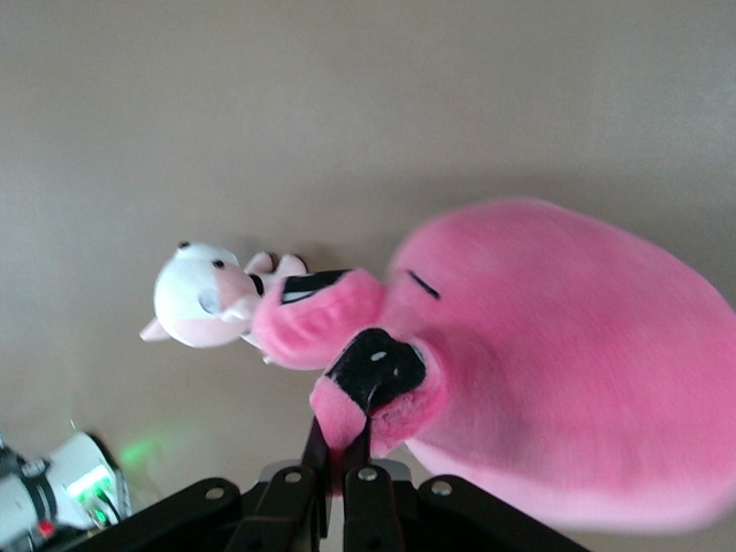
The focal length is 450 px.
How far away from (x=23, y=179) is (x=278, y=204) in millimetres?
693

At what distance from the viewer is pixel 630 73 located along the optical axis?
341mm

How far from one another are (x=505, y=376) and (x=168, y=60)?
0.629 meters

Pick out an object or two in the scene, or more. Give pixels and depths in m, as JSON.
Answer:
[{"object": "pink toy", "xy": [552, 357], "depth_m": 0.187}]

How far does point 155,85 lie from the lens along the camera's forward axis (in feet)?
2.047

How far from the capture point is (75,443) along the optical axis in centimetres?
98.9

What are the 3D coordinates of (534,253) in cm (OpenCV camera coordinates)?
(7.5, -1.1, 20.4)

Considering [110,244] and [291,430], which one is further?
[110,244]

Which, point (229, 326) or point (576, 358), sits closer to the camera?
point (576, 358)

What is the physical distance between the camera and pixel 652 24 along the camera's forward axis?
328mm

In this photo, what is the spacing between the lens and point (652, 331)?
19.0 centimetres

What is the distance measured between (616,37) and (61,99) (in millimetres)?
843

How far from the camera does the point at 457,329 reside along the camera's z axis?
0.607ft

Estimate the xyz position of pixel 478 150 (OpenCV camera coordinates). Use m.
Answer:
(0.101, -0.119, 0.415)

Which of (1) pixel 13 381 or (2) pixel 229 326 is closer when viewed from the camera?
(2) pixel 229 326

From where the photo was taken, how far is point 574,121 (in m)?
0.368

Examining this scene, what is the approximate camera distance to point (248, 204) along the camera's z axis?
0.584 m

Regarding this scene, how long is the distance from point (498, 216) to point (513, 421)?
4.07 inches
